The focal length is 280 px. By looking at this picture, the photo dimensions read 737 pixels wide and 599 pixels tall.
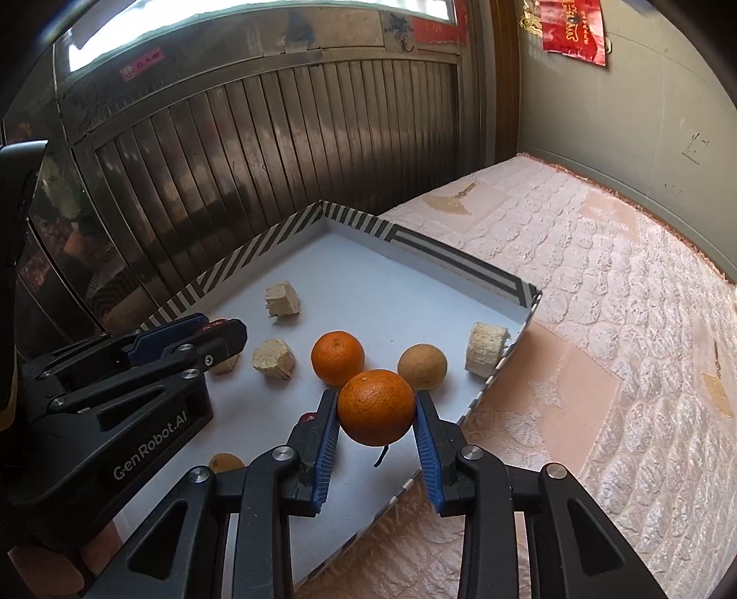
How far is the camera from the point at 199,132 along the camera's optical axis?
20.6 centimetres

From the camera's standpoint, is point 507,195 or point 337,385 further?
point 507,195

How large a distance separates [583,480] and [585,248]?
24.5 centimetres

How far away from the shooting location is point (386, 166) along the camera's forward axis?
418 millimetres

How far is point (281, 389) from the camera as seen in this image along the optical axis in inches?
6.85

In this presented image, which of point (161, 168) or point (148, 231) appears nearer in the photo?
point (161, 168)

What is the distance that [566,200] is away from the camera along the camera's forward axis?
310 mm

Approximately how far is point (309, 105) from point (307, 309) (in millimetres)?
273

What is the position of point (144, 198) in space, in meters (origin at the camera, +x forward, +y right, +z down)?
(0.202, -0.234, -0.134)

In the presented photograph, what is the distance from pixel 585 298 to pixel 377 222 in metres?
0.195

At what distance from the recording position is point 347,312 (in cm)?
21.0

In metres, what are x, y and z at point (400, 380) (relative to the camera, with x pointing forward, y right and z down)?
(0.111, 0.012, 0.021)

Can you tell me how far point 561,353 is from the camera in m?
0.165

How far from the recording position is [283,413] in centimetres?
16.3

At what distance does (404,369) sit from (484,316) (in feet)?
0.269

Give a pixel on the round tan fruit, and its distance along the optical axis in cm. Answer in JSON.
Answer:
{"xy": [422, 367], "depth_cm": 14.8}

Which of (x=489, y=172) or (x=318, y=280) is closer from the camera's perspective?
(x=318, y=280)

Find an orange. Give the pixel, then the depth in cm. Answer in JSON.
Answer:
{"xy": [377, 407], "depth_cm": 10.2}

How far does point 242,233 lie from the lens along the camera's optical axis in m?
0.317
